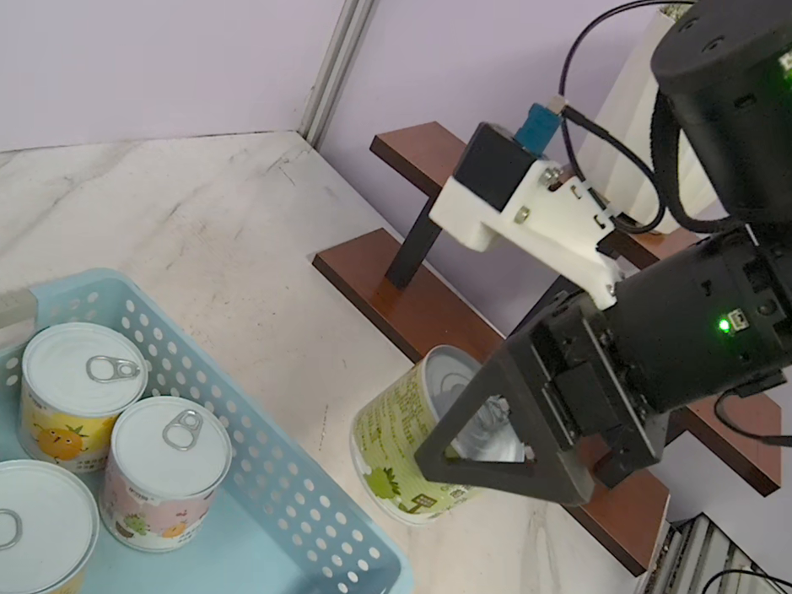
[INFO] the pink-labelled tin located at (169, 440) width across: 2.7 inches.
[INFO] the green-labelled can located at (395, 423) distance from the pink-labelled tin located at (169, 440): 6.1 inches.
